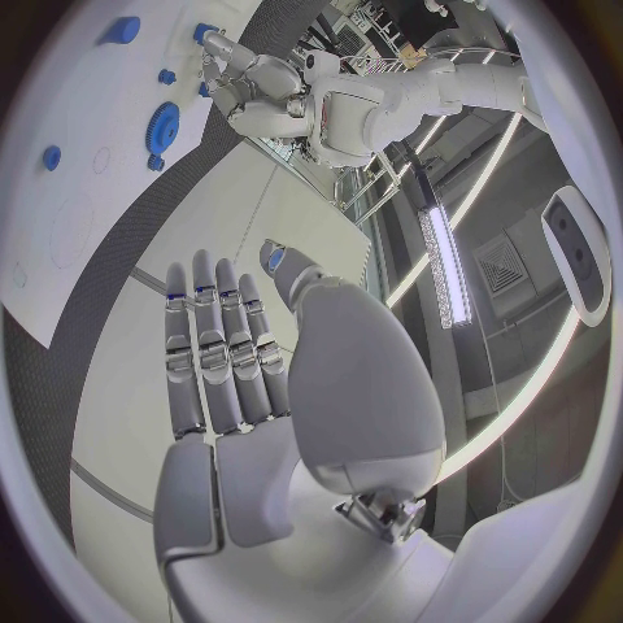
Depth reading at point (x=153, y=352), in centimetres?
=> Its depth is about 95.1 centimetres.
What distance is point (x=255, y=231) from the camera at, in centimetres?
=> Close to 115.6 centimetres.
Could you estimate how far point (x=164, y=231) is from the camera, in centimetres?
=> About 91.9 centimetres from the camera.
